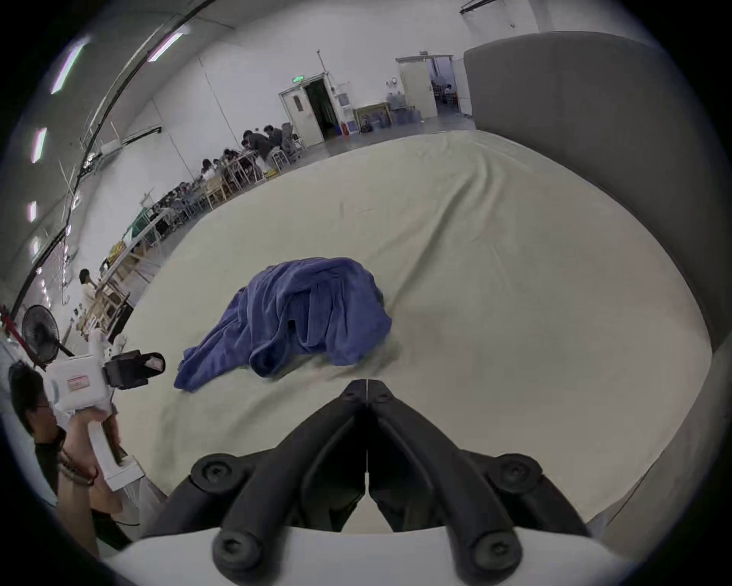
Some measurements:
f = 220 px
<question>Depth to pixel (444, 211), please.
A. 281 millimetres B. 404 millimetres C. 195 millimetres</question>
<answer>B.</answer>
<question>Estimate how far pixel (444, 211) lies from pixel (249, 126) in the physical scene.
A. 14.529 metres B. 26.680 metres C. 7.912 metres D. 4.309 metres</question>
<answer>C.</answer>
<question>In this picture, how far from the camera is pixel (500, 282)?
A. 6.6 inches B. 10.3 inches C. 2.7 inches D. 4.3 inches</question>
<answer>B.</answer>
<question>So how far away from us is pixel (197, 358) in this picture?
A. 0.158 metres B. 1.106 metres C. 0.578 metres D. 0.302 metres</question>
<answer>D.</answer>
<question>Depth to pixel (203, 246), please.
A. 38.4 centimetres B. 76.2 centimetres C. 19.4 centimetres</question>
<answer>B.</answer>
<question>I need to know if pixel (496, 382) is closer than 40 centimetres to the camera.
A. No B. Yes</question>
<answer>B.</answer>
